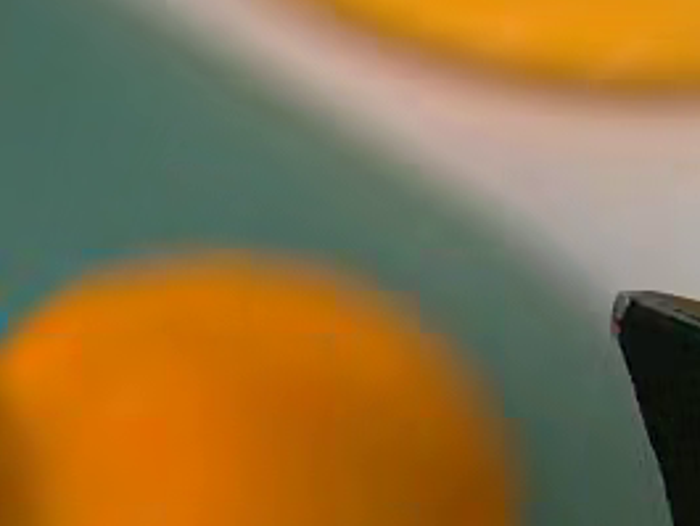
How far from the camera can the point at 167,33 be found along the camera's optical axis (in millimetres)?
230

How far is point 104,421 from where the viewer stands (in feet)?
0.318

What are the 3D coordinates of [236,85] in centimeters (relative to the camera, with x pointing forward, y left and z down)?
(22.1, 2.4, -3.7)

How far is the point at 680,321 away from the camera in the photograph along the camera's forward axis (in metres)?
0.097

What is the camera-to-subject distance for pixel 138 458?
9.5 cm

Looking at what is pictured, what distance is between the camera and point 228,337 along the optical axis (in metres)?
0.104

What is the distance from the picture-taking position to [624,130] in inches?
8.71

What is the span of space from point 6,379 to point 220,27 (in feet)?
0.484

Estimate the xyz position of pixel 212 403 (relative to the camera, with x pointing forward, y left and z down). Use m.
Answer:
(0.100, 0.013, 0.013)

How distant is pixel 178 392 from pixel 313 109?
0.417 ft

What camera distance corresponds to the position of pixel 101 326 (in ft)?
0.338

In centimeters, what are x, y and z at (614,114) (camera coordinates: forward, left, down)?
(22.4, -5.2, -3.0)

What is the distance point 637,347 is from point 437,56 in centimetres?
13.8

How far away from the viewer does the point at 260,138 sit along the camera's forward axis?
0.694 feet

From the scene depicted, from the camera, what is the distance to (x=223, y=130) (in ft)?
0.695

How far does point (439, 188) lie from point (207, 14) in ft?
0.233
